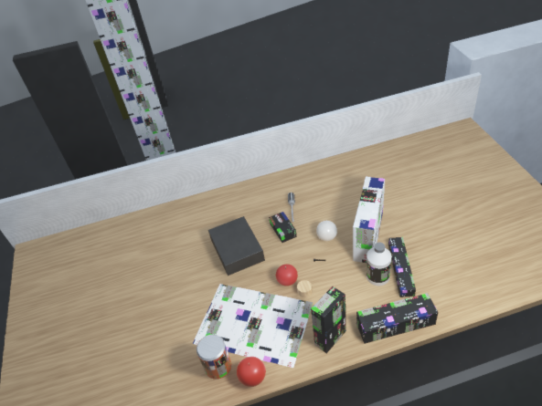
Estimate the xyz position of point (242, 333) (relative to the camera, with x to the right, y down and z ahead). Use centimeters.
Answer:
(-8.0, 37.0, 142.2)

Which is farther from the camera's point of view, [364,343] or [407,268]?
[407,268]

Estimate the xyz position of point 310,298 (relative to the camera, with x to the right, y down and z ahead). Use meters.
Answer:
(0.116, 0.283, 1.477)

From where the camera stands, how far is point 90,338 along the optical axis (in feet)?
4.820

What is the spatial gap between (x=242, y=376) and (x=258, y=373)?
40 millimetres

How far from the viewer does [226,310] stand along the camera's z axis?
1482mm

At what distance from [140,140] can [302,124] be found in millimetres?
1259

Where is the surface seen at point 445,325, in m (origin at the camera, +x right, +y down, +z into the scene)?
(0.479, 0.336, 1.365)

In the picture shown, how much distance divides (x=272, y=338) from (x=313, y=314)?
7.96 inches

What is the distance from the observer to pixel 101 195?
5.720ft

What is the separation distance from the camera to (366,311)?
1353mm

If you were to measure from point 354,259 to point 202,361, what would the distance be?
0.560 meters

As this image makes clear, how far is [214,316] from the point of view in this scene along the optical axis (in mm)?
1474

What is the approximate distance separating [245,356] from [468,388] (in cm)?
60.4

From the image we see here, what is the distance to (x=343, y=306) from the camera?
4.217 ft

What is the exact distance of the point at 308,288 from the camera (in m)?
1.468

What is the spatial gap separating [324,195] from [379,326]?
584mm

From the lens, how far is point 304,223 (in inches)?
66.65

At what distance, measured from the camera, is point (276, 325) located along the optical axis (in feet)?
4.684
